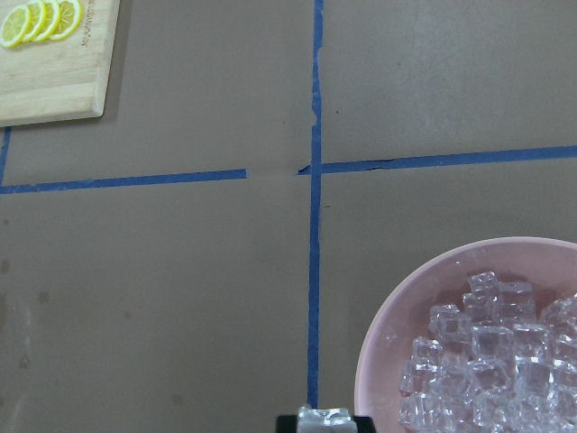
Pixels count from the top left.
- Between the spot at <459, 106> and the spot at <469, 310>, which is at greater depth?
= spot at <459, 106>
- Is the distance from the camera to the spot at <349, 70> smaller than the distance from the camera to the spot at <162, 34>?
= Yes
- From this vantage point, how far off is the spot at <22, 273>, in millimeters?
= 473
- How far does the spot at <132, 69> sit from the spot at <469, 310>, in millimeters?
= 447
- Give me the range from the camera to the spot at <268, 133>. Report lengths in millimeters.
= 431
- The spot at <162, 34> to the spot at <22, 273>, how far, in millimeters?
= 322
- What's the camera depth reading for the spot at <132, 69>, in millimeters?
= 498
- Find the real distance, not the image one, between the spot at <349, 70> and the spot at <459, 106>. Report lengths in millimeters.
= 113
